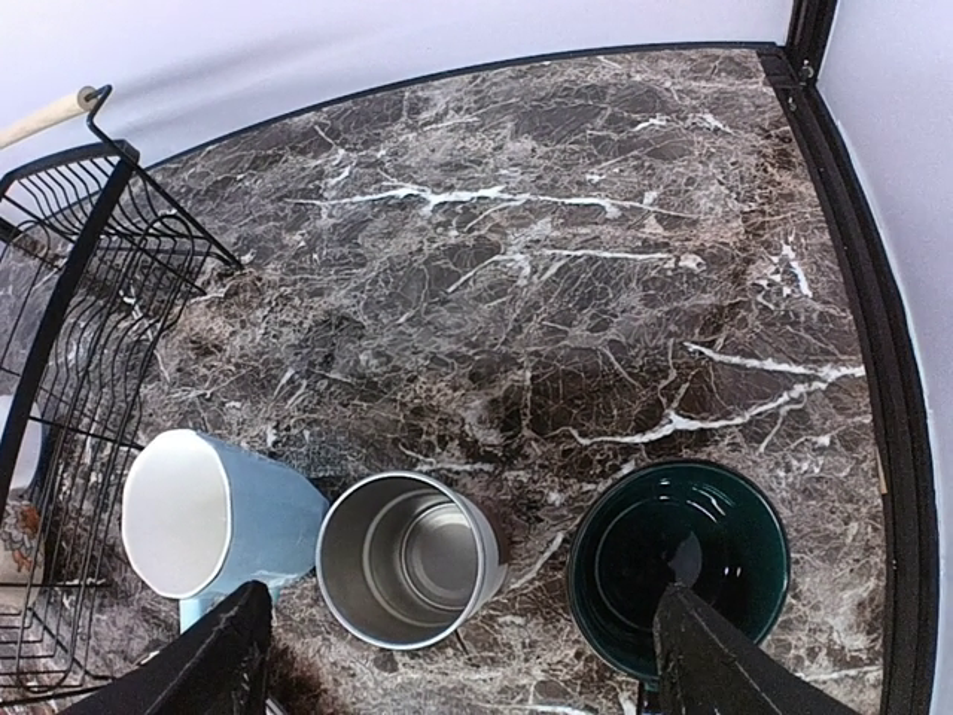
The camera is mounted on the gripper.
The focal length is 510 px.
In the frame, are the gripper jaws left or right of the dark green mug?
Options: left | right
left

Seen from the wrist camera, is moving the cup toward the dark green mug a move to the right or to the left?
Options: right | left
right

